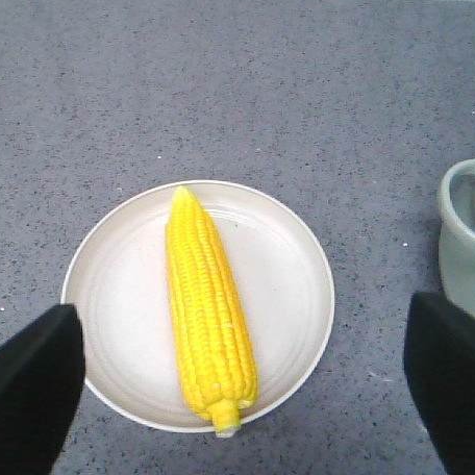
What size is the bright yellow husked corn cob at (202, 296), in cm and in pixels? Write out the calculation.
Physical span: about 19.1 cm
Endpoints: (180, 186), (230, 436)
Span in pixels = sqrt((230 - 180)^2 + (436 - 186)^2) = 255 px
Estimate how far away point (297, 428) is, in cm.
34.7
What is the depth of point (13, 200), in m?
0.441
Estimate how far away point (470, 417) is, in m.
0.087
